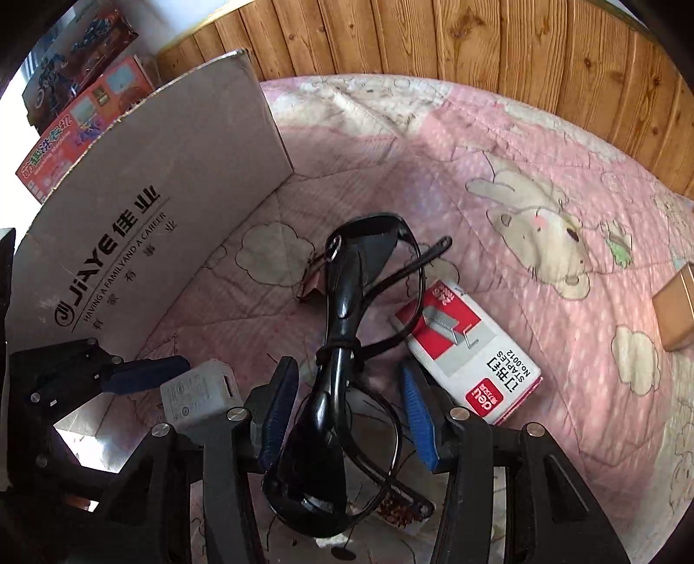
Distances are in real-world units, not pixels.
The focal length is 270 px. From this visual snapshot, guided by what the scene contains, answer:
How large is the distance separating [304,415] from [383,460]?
1.68 inches

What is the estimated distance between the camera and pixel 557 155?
0.584 ft

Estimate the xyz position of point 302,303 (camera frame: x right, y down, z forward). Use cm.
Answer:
(-2.5, 0.5, 14.8)

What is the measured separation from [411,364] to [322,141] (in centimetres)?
22.2

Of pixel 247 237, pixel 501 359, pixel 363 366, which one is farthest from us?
pixel 247 237

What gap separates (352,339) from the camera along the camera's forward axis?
104mm

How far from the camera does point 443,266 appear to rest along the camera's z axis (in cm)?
14.3

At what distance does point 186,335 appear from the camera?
152 mm

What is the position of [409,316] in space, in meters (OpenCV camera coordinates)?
(0.028, 0.010, 0.118)

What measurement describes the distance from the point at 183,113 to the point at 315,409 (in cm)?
17.0

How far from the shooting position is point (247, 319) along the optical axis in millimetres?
149

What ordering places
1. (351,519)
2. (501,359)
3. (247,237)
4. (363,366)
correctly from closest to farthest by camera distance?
(351,519) → (501,359) → (363,366) → (247,237)

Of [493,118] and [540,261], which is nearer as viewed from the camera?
[540,261]

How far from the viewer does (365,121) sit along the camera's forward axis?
0.784 feet

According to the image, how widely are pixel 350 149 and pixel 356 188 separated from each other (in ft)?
0.195

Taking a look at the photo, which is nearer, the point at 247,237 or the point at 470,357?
the point at 470,357

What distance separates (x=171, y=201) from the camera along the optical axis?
0.132 metres

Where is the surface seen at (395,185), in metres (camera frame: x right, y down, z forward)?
(0.035, -0.078, 0.180)

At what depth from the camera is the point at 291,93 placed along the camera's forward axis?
0.331 m

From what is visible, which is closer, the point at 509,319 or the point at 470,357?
the point at 470,357

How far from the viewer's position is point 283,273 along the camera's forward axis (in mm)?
160

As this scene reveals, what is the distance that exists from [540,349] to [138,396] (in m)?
0.251

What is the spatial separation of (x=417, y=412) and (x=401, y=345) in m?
0.043
